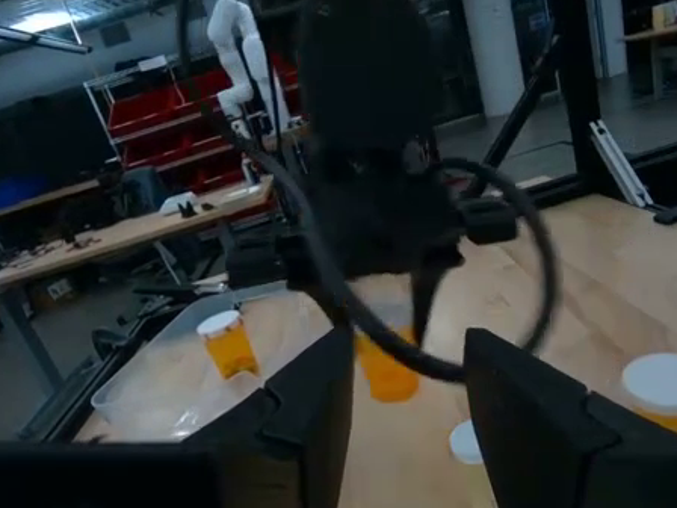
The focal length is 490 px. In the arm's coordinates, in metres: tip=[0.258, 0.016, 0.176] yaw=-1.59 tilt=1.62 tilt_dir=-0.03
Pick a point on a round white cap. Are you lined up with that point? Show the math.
Round white cap: at (466, 451)
Where the gripper would land, going straight down: below the picture
Error right in the picture ≈ 0.003 m
Error up in the picture ≈ 0.123 m
Picture right, in the arm's axes = (cos(yaw), sin(yaw)) = (cos(-1.59), sin(-1.59)) = (-0.019, -1.000)
Picture up, in the arm's axes = (-sin(yaw), cos(yaw)) = (1.000, -0.019)
Move = error right × picture right + error up × picture up = 0.003 × (-0.019, -1.000) + 0.123 × (1.000, -0.019) = (0.123, -0.005) m
Goal = tip + move = (0.258, 0.016) + (0.123, -0.005) = (0.381, 0.011) m
Length of the move = √(0.123² + (-0.005)²) = 0.123 m
Lined up (within 0.02 m)? 0.123 ≥ 0.02, so no
